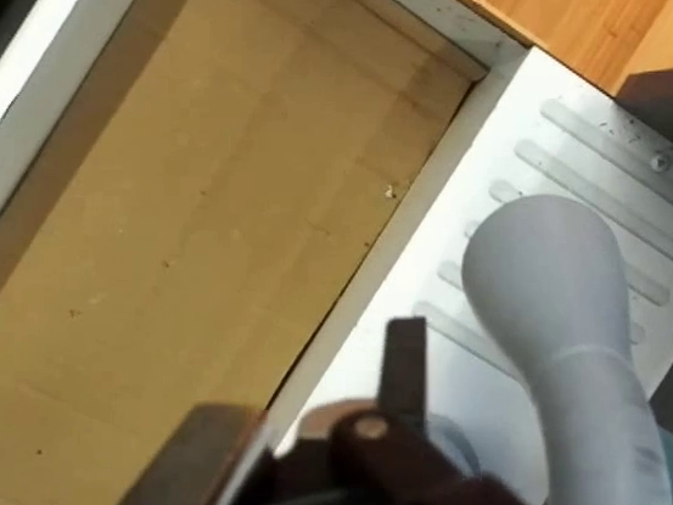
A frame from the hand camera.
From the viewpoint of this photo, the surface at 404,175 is 17 inches away.
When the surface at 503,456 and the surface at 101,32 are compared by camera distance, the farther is the surface at 101,32.
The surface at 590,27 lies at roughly 13 inches from the camera.
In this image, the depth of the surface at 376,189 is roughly 17 inches.
